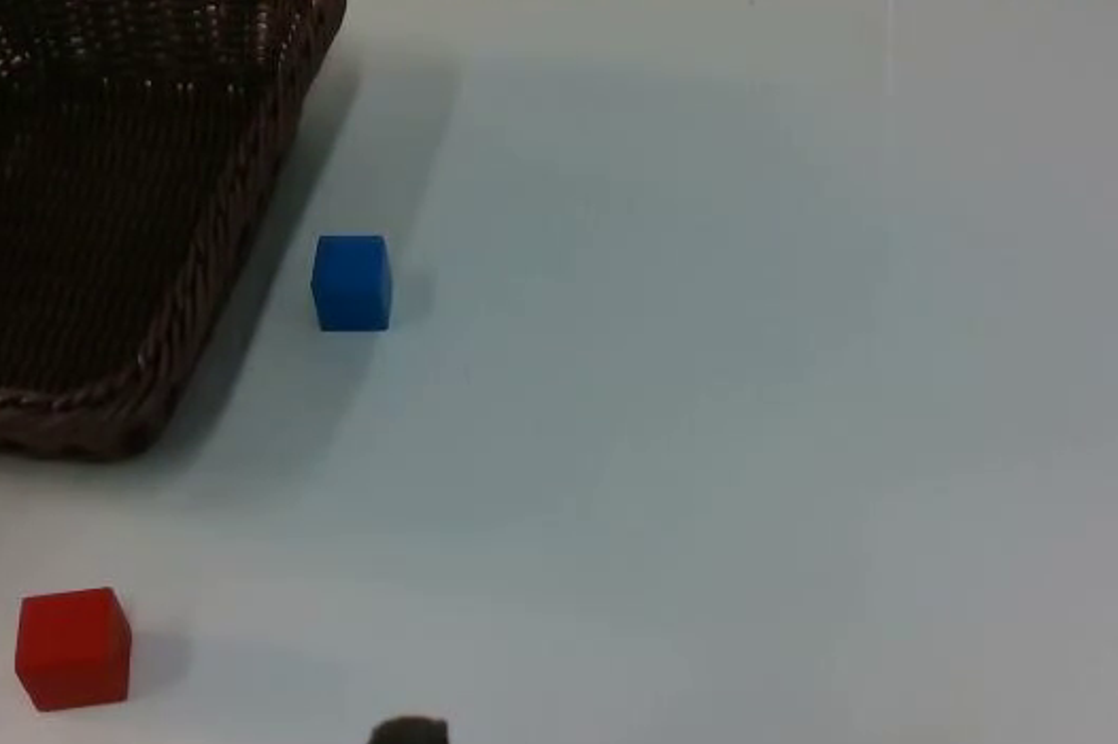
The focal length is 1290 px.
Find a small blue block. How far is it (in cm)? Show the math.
Location: (353, 281)
Endpoints: (351, 234), (351, 330)
Size in the image = 330 − 234 = 96 px
Physical size ≈ 3.9 cm
Distance from the camera = focal length × physical size ÷ size in the image = 1290 × 3.9 ÷ 96 = 52.4 cm
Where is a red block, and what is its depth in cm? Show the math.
Location: (73, 645)
Endpoints: (67, 591), (78, 707)
Size in the image = √((78 − 67)² + (707 − 591)²) = 117 px
Physical size ≈ 3.9 cm
Distance from the camera = focal length × physical size ÷ size in the image = 1290 × 3.9 ÷ 117 = 43.0 cm
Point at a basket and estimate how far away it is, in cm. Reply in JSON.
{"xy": [64, 188], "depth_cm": 60.0}
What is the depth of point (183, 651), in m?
0.447
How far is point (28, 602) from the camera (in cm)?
43.1
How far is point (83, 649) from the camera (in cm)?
41.8
